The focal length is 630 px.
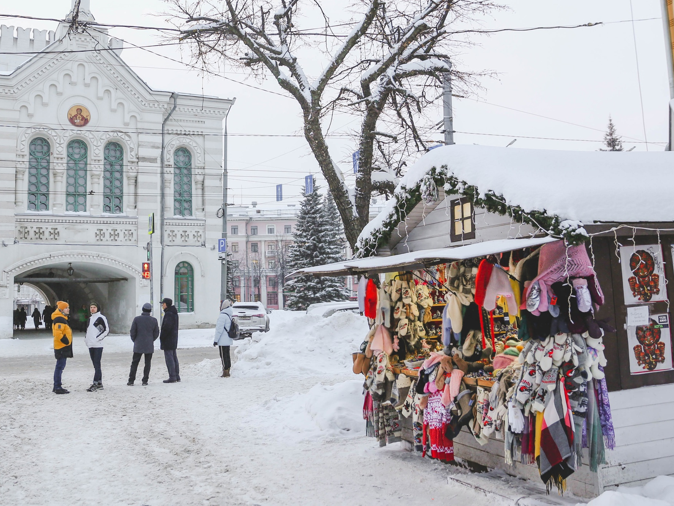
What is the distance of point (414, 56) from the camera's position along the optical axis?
11718 millimetres

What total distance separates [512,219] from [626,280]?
1134 millimetres

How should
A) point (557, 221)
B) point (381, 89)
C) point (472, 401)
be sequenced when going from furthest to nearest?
point (381, 89) > point (472, 401) > point (557, 221)

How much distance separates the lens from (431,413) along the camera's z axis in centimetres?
669

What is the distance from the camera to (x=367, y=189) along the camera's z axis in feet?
36.8

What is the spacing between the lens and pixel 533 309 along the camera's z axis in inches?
218

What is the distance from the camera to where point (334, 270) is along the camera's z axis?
299 inches

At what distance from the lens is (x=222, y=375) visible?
1468cm

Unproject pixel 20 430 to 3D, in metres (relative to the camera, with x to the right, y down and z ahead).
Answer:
(-4.51, 2.53, 8.77)

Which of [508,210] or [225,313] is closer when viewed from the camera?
[508,210]

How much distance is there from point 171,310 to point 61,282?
26.9 m

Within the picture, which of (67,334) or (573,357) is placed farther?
(67,334)

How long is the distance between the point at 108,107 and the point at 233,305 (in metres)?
10.9

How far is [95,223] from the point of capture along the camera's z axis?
2712 cm

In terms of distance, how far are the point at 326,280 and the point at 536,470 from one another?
35151 mm

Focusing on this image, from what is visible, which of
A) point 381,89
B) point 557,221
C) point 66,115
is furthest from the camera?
point 66,115

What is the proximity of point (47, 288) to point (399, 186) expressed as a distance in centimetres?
4042

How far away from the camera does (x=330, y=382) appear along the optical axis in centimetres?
1336

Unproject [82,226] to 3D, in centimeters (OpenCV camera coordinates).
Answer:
(-1113, -114, 2689)

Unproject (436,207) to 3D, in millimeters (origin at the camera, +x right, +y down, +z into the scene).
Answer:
(1142, -536, 7433)

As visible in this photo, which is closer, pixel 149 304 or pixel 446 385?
pixel 446 385

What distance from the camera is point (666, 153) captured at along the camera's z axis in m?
7.18

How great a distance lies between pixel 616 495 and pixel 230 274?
5070cm
